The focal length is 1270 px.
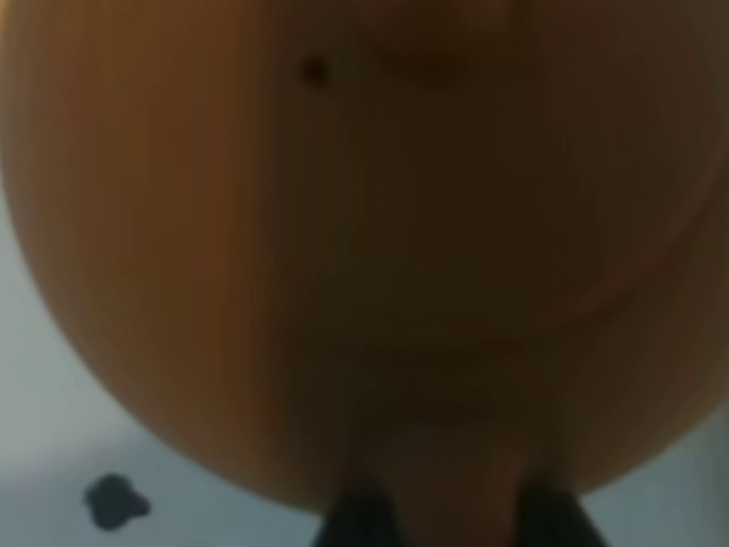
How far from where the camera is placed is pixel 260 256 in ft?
0.413

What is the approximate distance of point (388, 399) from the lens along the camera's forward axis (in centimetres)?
12.4

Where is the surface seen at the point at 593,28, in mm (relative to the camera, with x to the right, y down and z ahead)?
(23, -25, 128)

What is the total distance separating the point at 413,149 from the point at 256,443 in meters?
0.033

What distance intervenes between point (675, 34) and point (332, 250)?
0.042 m

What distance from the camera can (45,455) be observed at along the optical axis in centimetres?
21.0

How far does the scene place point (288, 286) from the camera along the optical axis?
12.5 cm

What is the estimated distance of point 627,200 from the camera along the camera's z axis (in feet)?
0.416

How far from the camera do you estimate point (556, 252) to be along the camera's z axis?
0.125m

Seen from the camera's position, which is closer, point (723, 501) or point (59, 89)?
point (59, 89)

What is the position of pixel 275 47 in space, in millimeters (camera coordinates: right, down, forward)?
(-9, -22, 126)

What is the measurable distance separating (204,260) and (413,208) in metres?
0.021

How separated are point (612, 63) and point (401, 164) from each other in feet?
0.080

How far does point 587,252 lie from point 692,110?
0.063ft

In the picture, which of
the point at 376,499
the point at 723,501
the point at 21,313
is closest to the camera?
the point at 376,499

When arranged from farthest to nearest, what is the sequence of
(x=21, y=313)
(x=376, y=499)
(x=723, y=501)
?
(x=723, y=501), (x=21, y=313), (x=376, y=499)

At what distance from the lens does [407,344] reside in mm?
124

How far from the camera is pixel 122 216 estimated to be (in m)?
0.128

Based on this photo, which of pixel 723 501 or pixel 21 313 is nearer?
pixel 21 313

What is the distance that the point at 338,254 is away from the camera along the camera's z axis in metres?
0.125

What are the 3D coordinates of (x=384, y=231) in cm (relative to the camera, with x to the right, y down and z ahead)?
(0.2, -0.4, 12.4)

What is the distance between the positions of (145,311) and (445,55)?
0.039m
